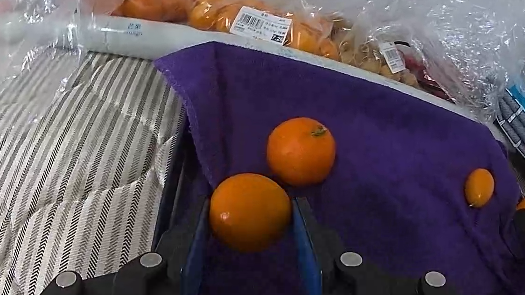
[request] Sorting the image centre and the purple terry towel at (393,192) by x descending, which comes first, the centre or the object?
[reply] the object
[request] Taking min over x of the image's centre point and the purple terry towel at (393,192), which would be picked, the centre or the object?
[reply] the centre
